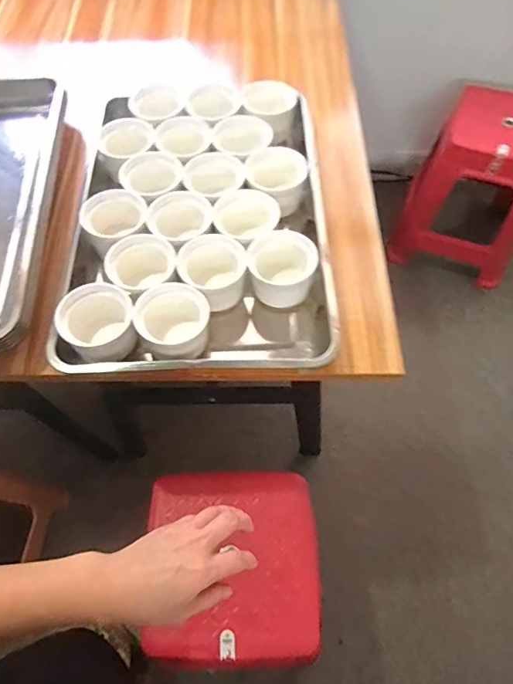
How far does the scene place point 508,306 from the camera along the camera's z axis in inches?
61.58

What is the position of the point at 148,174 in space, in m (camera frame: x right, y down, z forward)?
(-0.177, -0.274, 0.750)

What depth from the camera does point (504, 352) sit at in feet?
4.800

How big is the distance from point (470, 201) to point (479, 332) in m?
0.482

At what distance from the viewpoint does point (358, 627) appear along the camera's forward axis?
3.601 feet

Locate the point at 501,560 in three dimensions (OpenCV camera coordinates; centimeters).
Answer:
(64.4, 57.8, 122.6)

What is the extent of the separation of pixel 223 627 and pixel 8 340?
54.8 cm

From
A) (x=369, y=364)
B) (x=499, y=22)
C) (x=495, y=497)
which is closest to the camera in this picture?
(x=369, y=364)

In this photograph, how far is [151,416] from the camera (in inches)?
51.07

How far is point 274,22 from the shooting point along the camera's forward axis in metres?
1.073

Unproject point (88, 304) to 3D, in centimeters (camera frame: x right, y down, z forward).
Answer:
(-23.0, -5.1, 62.2)

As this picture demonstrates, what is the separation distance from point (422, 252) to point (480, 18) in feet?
2.414

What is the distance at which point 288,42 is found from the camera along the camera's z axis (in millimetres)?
1038

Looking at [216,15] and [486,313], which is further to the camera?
[486,313]

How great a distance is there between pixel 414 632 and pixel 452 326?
0.890 m

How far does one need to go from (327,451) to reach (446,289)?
674 mm

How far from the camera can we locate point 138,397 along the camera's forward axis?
969mm

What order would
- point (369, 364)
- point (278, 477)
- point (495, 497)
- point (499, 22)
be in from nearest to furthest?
point (369, 364), point (278, 477), point (495, 497), point (499, 22)

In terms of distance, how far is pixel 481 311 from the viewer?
59.66 inches

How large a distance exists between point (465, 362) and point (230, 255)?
1077 mm

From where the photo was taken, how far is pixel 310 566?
0.781m

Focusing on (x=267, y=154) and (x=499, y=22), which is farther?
(x=499, y=22)

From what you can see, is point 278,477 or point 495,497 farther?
point 495,497
